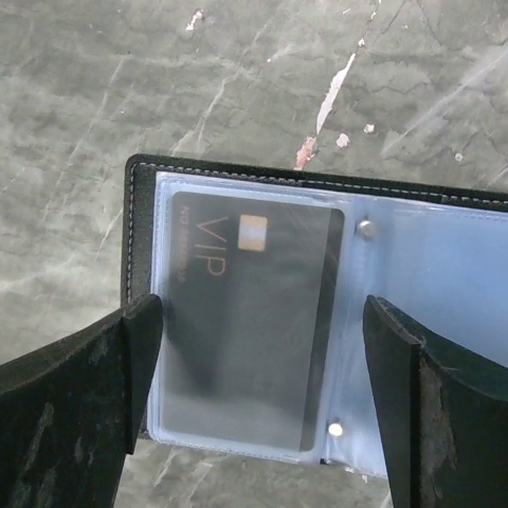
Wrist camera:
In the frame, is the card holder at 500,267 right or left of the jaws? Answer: right
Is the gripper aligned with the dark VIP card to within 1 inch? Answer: Yep.
